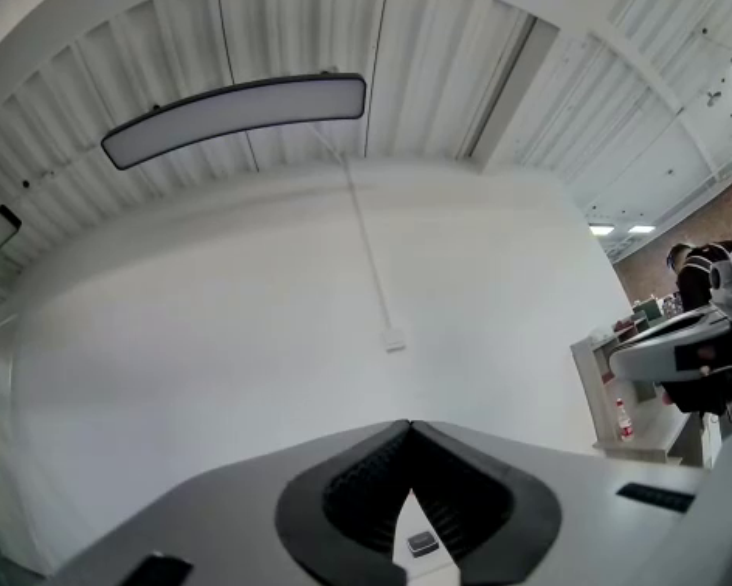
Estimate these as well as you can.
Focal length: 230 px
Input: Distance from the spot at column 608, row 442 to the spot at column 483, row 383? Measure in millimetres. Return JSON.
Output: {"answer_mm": 833}
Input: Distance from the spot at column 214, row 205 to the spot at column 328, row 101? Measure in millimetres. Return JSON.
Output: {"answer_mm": 951}
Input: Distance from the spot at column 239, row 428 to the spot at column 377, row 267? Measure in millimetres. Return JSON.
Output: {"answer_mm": 955}
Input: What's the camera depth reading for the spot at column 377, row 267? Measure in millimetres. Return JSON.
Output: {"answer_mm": 1165}
